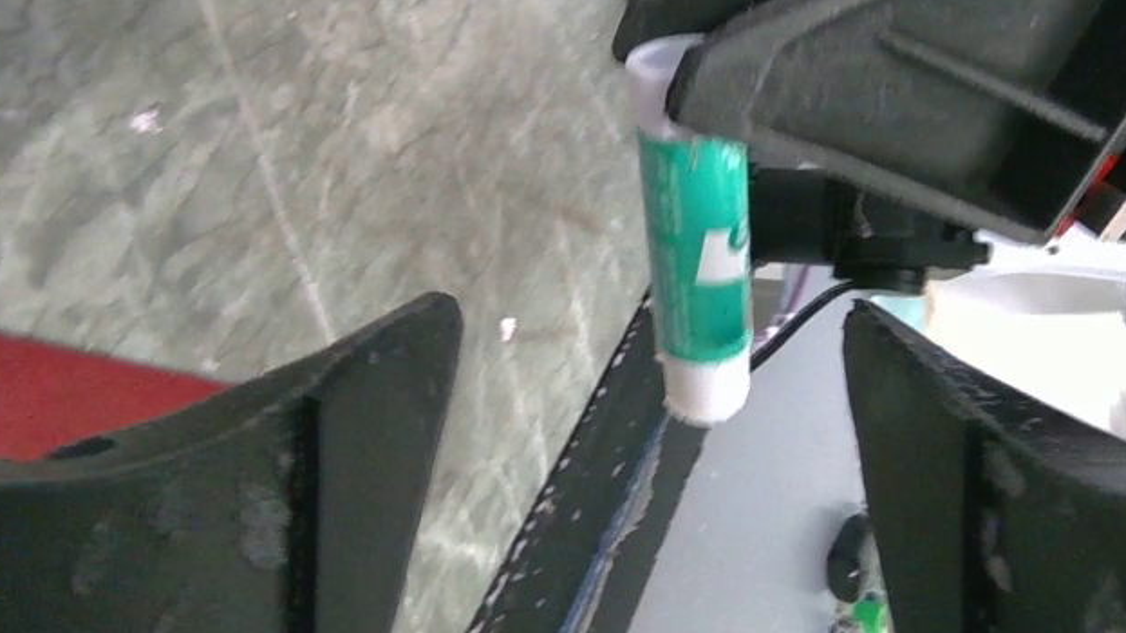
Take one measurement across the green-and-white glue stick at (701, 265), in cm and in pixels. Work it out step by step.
Physical span ~ 7.6 cm
Endpoints: (678, 36), (718, 421)
Span in pixels = sqrt((718 - 678)**2 + (421 - 36)**2) = 387 px
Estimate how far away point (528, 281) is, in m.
0.342
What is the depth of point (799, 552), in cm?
66.2
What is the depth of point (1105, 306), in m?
1.099
